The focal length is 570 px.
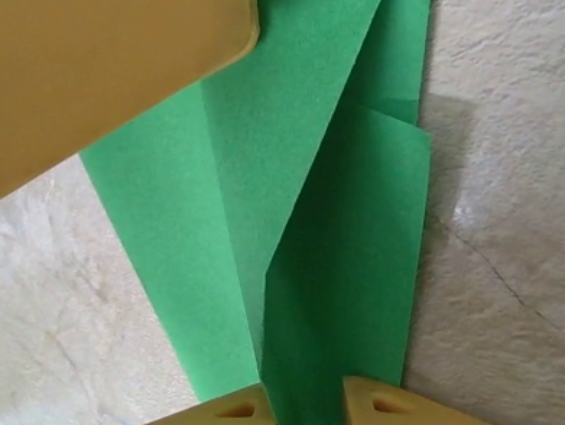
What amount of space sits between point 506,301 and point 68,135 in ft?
0.177

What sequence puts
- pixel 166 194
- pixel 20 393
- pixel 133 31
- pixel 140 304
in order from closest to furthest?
pixel 133 31 < pixel 166 194 < pixel 140 304 < pixel 20 393

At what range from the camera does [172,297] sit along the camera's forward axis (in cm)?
11.6

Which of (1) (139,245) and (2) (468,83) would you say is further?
(1) (139,245)

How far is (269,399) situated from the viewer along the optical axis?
8.2cm

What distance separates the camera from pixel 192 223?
0.105 metres

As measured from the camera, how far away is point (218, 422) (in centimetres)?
7.6

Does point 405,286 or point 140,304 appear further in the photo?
point 140,304

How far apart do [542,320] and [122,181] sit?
82 mm

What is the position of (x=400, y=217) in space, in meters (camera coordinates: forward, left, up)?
(0.074, -0.016, -0.001)

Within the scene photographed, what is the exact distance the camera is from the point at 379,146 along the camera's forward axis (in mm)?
73

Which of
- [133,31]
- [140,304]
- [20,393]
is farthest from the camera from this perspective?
[20,393]

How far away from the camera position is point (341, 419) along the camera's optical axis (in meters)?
0.087

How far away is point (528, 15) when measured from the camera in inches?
2.30

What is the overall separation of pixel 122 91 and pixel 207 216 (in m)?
0.042

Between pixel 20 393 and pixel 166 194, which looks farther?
pixel 20 393

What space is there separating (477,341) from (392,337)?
1.2 cm

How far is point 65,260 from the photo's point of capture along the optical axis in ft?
0.528

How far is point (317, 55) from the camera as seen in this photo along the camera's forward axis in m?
0.074

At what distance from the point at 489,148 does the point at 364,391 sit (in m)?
0.041

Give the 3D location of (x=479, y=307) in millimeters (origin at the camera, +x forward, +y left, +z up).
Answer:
(72, -25, -12)

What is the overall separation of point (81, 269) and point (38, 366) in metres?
0.067

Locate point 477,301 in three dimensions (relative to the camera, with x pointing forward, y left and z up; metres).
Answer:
(0.072, -0.025, -0.011)
